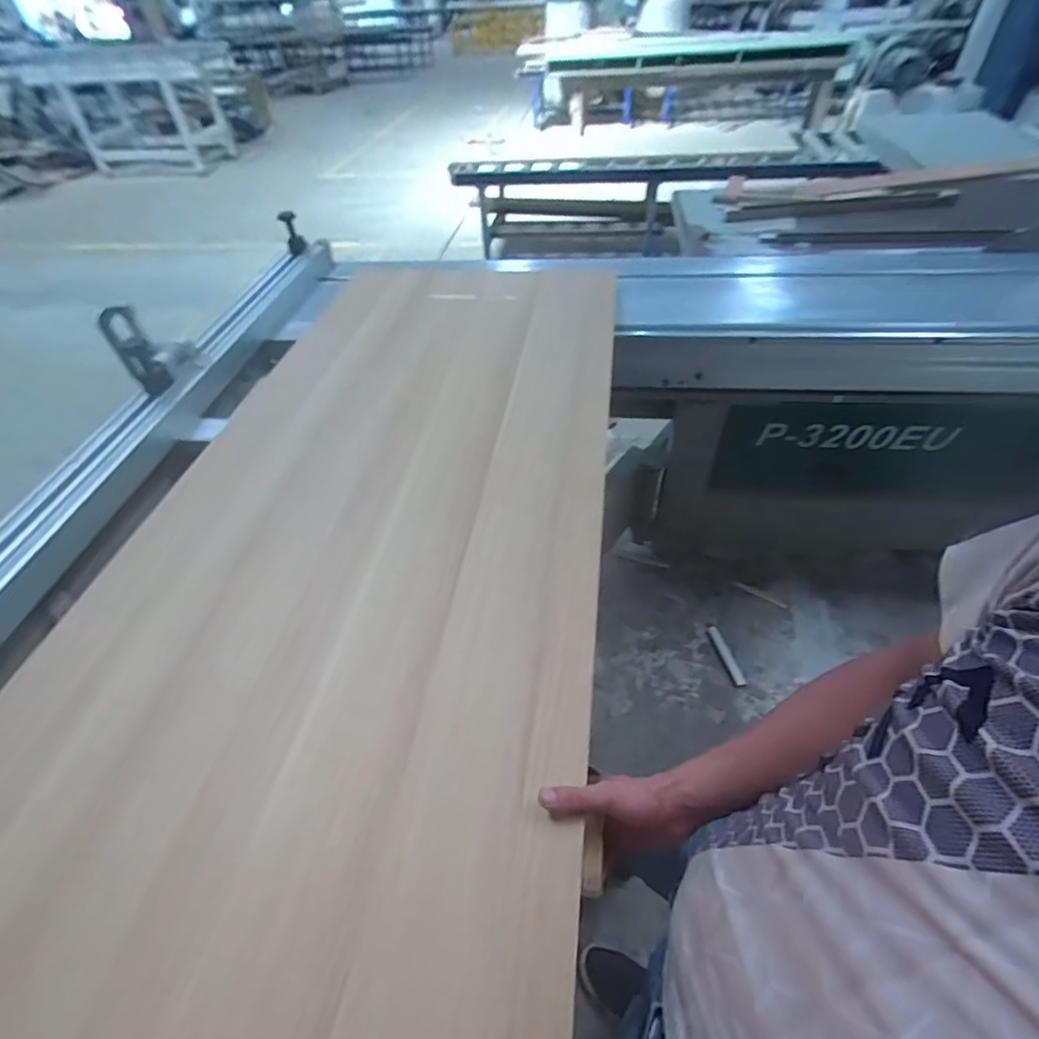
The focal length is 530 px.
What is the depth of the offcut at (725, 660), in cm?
158.4
